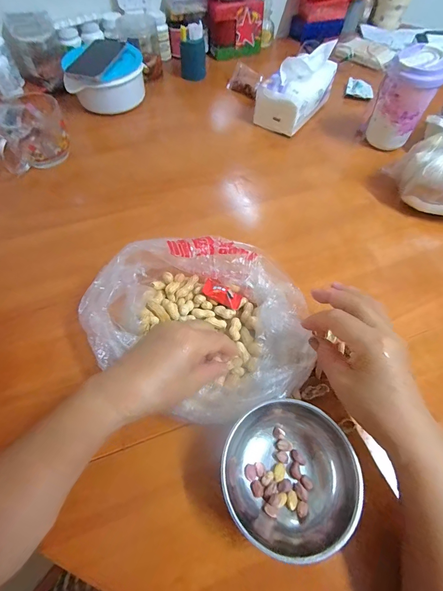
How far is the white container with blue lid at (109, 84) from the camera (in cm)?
63.7
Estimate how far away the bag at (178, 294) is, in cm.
34.3
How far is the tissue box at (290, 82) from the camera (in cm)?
58.0
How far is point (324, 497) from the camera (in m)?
0.247
